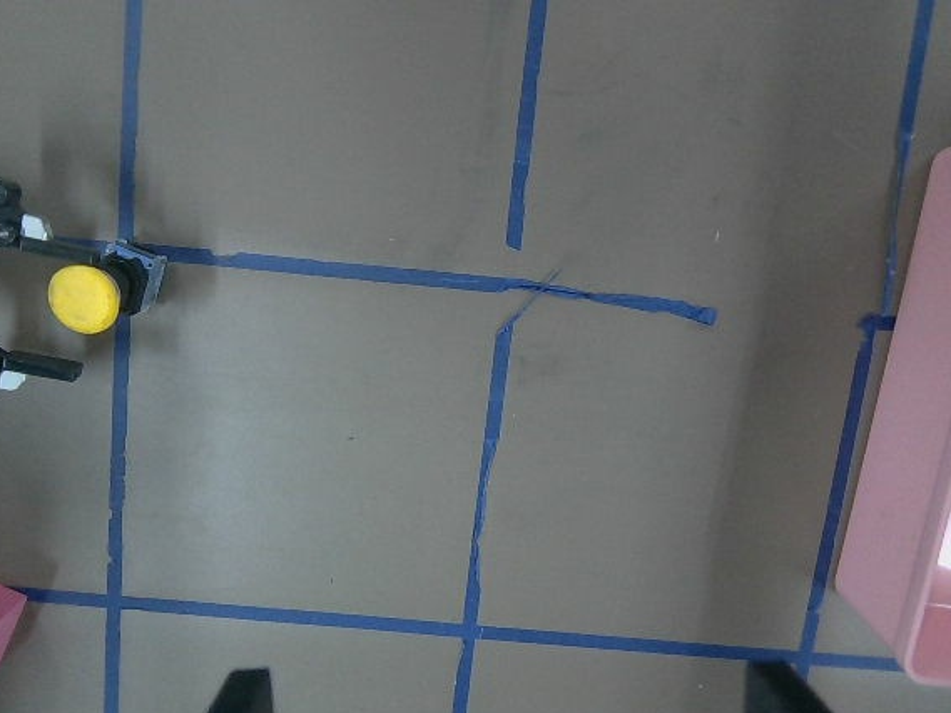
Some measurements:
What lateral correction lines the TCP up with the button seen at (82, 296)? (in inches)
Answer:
Left by 8.3 in.
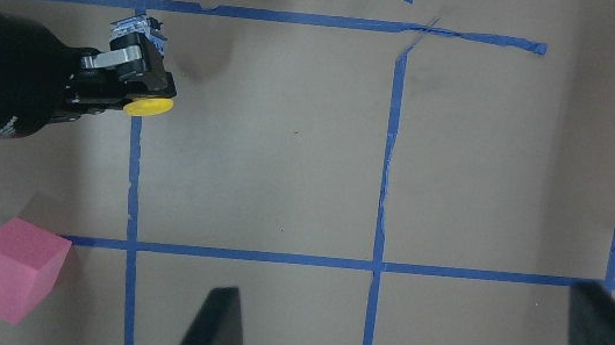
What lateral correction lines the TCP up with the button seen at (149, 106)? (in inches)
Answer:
Left by 7.1 in.
